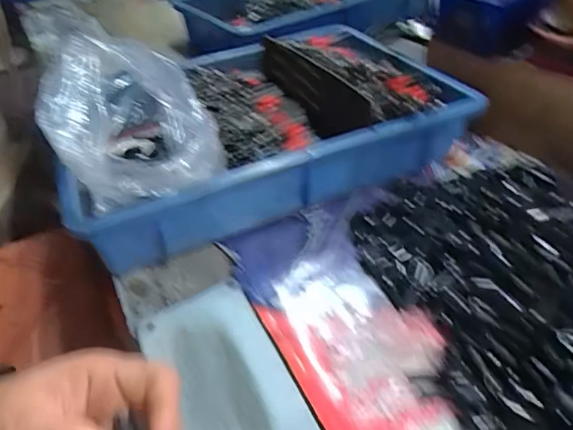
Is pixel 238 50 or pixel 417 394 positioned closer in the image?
pixel 417 394

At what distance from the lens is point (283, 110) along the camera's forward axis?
1.727 feet

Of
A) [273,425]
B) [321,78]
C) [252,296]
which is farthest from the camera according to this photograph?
[321,78]

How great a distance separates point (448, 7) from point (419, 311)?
14.75 inches

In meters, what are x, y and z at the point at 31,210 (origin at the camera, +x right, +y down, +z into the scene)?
(-0.773, -0.013, 1.300)

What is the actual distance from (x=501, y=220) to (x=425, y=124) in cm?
12.9

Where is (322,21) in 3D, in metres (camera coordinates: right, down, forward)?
(0.056, -0.305, 0.700)

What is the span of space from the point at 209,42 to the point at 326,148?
51.4cm

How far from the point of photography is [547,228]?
36.2 cm

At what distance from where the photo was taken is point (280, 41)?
619 millimetres

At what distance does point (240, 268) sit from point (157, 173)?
0.115 metres

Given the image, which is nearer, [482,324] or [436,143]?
[482,324]

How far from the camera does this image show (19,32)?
1.023 meters

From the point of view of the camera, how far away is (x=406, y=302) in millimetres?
372

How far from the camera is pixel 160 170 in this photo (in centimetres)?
35.2

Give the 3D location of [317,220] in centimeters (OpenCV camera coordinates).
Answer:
(3.2, 0.6, 45.7)

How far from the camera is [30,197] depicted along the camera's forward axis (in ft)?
4.233

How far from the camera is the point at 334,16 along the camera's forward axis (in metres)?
0.708

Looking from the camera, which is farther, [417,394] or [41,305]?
[41,305]

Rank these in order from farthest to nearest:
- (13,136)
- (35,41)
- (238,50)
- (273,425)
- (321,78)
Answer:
(13,136) > (35,41) > (238,50) > (321,78) > (273,425)

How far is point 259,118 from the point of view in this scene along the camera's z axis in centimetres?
50.2

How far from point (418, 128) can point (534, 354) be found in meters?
0.237

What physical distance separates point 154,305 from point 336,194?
0.211 m
